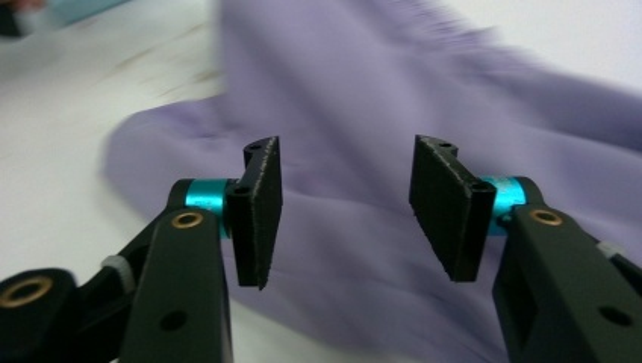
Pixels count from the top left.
Operator: how far away is the surface at (367, 139) from the camera in this shot
A: 9.0 cm B: 17.5 cm
Robot: B: 17.5 cm
Operator: Depth of the surface at (214, 27) minus depth of the surface at (630, 245)?
A: 6.4 cm B: 12.9 cm C: 3.1 cm
Robot: B: 12.9 cm
Operator: Let me know the depth of the surface at (40, 103).
A: 22.9 cm B: 5.6 cm C: 14.4 cm D: 9.0 cm
Robot: A: 22.9 cm
Operator: Measure the surface at (291, 201) to the surface at (214, 27), straight line.
A: 18.7 cm B: 11.6 cm
Robot: A: 18.7 cm
Operator: Depth to the surface at (562, 130), please.
A: 30.0 cm B: 6.7 cm C: 18.2 cm D: 11.1 cm
Robot: C: 18.2 cm
